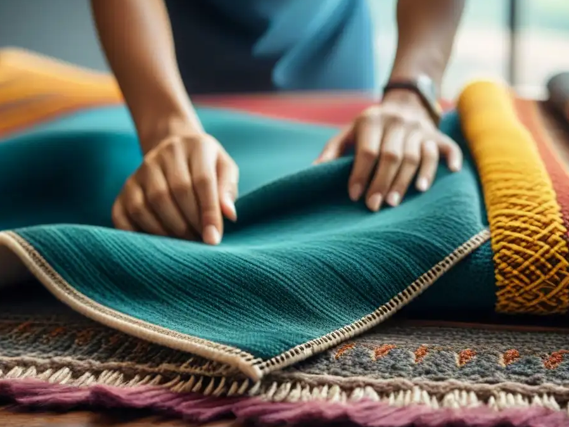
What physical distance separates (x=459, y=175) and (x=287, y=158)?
0.73 ft

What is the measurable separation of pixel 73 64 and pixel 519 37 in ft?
5.35

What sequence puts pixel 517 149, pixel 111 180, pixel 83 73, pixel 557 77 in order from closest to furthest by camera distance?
pixel 517 149, pixel 111 180, pixel 557 77, pixel 83 73

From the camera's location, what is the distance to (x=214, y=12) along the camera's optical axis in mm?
1051

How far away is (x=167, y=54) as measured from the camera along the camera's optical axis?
26.7 inches

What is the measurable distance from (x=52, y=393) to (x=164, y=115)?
1.15ft

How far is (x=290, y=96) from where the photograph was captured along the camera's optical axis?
1110mm

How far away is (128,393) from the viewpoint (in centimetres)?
33

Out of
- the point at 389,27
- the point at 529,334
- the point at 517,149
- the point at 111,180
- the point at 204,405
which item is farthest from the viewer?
the point at 389,27

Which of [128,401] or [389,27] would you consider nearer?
[128,401]

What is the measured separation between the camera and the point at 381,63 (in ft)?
8.40

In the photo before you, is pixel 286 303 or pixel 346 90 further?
pixel 346 90

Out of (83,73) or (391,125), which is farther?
(83,73)

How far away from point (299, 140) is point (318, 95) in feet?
1.24

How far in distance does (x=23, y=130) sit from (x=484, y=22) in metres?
1.99

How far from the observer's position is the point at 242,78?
1.10 m

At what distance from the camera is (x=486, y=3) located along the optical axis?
2.34 meters

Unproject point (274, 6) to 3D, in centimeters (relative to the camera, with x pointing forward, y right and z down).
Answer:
(103, -2, -35)

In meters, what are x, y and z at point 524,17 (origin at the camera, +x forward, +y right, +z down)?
(2.26, 0.90, -0.74)

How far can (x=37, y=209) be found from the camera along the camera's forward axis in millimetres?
619

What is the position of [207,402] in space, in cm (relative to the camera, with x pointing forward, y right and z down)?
(33, -4, 10)

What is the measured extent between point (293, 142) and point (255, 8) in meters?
0.38

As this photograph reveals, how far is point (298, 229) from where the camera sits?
49cm
